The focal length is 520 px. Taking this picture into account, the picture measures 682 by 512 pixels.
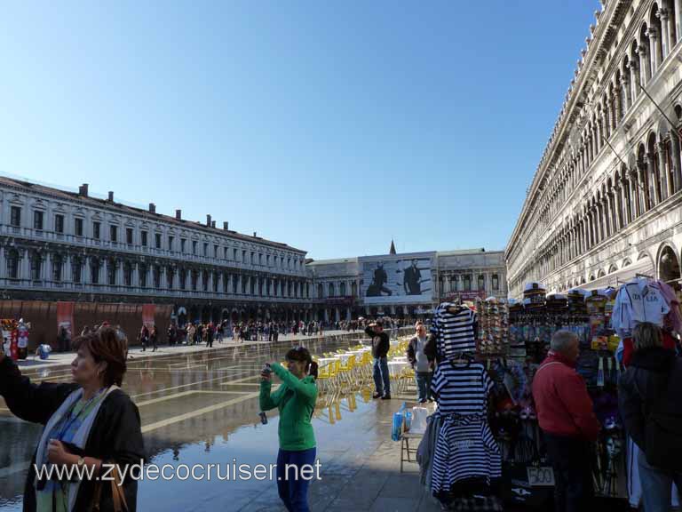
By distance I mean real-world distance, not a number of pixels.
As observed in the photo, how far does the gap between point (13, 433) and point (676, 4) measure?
641 inches

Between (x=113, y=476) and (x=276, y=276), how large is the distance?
77.2 meters

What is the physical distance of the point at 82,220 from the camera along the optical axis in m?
48.0

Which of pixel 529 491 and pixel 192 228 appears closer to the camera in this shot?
pixel 529 491

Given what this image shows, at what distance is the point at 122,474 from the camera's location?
241 cm

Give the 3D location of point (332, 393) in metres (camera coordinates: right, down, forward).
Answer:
(-0.20, 3.30, 12.52)

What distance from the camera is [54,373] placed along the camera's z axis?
18.3 m

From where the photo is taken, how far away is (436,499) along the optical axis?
16.5 feet

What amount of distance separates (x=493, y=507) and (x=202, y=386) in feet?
36.9

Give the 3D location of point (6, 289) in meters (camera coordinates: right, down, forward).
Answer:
(-26.22, 2.61, 40.84)

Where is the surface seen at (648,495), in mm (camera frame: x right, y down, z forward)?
(2273, 1768, 3848)

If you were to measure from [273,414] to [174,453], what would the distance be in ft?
10.1

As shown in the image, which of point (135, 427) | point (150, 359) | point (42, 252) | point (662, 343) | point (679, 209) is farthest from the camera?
point (42, 252)

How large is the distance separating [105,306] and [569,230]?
2734cm

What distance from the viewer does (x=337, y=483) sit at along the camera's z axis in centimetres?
570

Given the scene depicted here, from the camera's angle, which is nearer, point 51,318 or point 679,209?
point 679,209

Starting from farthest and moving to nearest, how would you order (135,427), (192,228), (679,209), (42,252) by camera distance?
(192,228), (42,252), (679,209), (135,427)

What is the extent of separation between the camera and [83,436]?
2398 mm

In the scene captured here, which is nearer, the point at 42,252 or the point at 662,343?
the point at 662,343

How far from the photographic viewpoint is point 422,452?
17.1ft

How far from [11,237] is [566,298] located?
4532 centimetres

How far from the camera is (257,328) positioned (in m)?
46.3

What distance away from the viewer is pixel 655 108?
1341 cm
